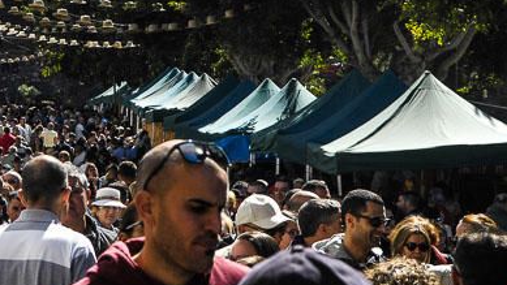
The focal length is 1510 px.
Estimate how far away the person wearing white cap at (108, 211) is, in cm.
1278.9
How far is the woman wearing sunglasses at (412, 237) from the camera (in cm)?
864.1
